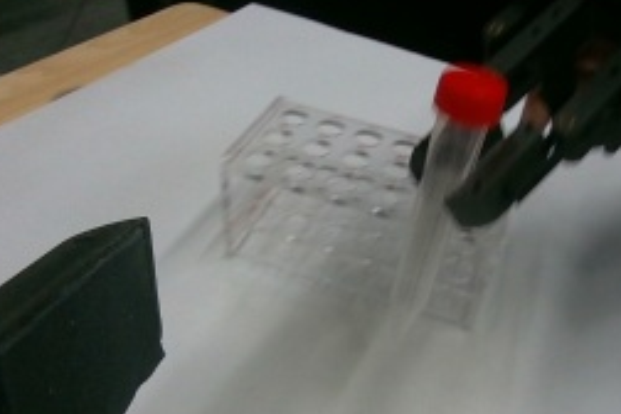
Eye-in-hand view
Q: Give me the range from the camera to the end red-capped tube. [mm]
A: 158 mm.
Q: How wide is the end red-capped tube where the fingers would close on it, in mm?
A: 21 mm.
